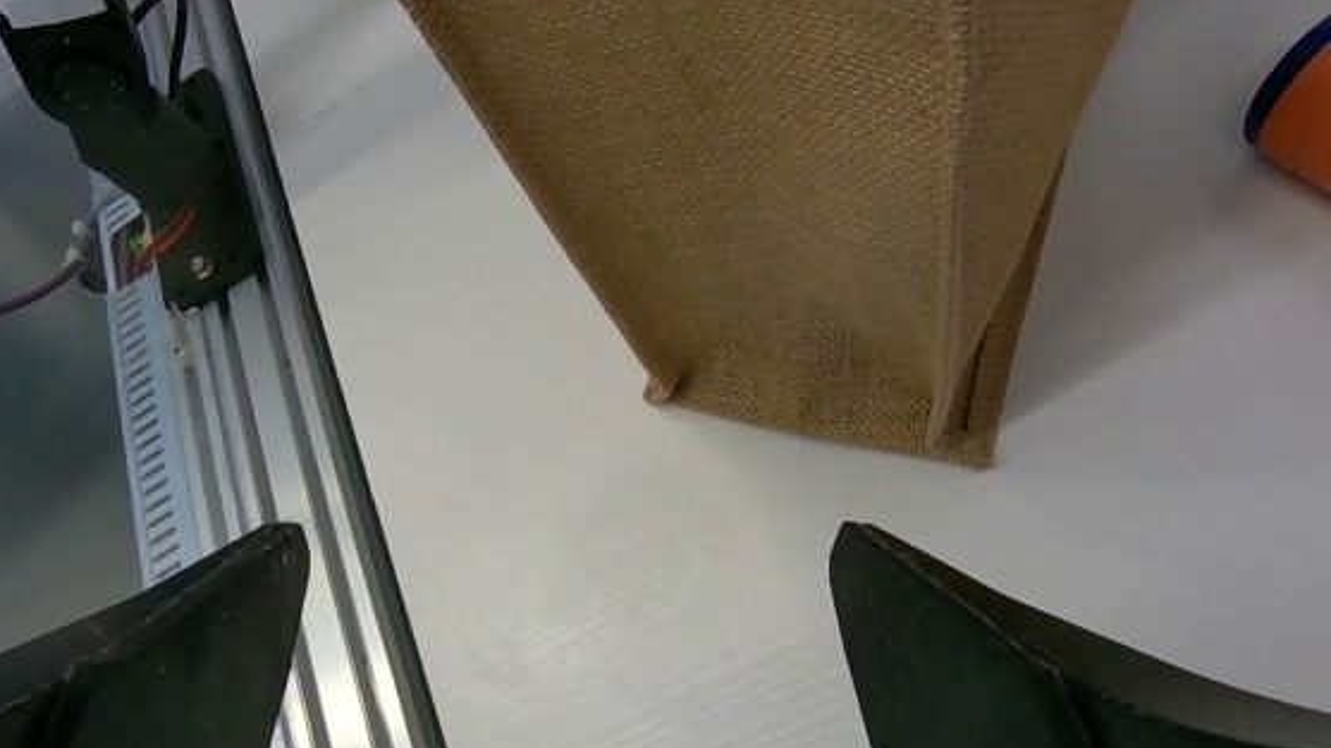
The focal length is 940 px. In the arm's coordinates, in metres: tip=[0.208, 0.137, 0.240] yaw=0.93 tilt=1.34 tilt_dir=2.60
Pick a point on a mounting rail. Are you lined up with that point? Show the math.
Mounting rail: pixel (259, 443)
Where the gripper would land if lowered vertically: (801, 734)
Error right in the picture ~ -0.279 m
Error up in the picture ~ 0.169 m
Picture right, in the arm's axes = (cos(yaw), sin(yaw)) = (cos(0.93), sin(0.93)) = (0.598, 0.802)
Picture up, in the arm's axes = (-sin(yaw), cos(yaw)) = (-0.802, 0.598)
Move = error right * picture right + error up * picture up = -0.279 * (0.598, 0.802) + 0.169 * (-0.802, 0.598) = (-0.302, -0.123) m
Target = tip + move = (0.208, 0.137) + (-0.302, -0.123) = (-0.094, 0.014) m
Distance to move = sqrt((-0.302)**2 + (-0.123)**2) = 0.326 m
Lined up (within 0.02 m)? 0.326 >= 0.02, so no
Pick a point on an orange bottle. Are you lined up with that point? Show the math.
Orange bottle: pixel (1296, 108)
Where the gripper would land if lowered vertically: (801, 734)
Error right in the picture ~ 0.199 m
Error up in the picture ~ 0.192 m
Picture right, in the arm's axes = (cos(yaw), sin(yaw)) = (cos(0.93), sin(0.93)) = (0.598, 0.802)
Picture up, in the arm's axes = (-sin(yaw), cos(yaw)) = (-0.802, 0.598)
Move = error right * picture right + error up * picture up = 0.199 * (0.598, 0.802) + 0.192 * (-0.802, 0.598) = (-0.035, 0.274) m
Target = tip + move = (0.208, 0.137) + (-0.035, 0.274) = (0.173, 0.411) m
Distance to move = sqrt((-0.035)**2 + 0.274**2) = 0.276 m
Lined up (within 0.02 m)? 0.276 >= 0.02, so no
